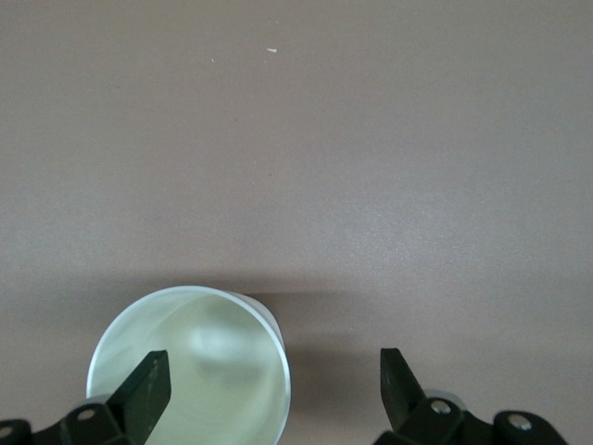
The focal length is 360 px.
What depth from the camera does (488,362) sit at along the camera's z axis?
203mm

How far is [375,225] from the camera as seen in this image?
0.215m

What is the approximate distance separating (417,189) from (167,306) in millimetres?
155

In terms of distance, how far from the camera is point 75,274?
0.722ft

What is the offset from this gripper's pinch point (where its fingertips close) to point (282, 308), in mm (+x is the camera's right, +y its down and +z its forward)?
(1, -10, 48)

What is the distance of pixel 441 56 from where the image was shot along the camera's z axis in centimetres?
22.5

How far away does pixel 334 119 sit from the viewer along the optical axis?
223 millimetres

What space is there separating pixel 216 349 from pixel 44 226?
13.4 cm

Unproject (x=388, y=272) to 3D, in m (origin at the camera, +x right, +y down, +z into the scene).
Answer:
(0.053, 0.028, 0.211)

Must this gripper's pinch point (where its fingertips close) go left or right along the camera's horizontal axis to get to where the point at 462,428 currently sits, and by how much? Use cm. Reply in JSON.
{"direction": "right", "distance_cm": 5.6}

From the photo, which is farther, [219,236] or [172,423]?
[219,236]

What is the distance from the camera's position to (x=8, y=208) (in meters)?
0.227

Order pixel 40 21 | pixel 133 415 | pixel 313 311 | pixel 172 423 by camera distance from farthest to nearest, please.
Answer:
1. pixel 40 21
2. pixel 313 311
3. pixel 172 423
4. pixel 133 415

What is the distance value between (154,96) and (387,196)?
0.162 metres

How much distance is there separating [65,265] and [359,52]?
229mm

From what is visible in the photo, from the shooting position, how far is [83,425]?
0.099 m

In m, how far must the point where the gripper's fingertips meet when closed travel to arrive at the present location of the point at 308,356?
0.050

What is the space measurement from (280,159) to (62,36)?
17.1 cm

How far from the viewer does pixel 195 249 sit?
218mm

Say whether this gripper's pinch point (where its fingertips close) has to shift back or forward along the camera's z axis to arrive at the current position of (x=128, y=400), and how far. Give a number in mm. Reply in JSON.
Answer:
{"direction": "back", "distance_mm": 50}

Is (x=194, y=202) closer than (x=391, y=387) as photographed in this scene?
No

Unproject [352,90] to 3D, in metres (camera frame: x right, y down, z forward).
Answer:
(0.034, -0.084, 0.225)

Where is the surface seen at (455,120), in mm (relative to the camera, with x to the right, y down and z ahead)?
(96, -63, 220)

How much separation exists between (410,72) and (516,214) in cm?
10.8

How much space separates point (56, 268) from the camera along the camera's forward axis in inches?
8.70

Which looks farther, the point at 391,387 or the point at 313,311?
the point at 313,311

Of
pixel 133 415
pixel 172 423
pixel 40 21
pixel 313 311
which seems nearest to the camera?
pixel 133 415
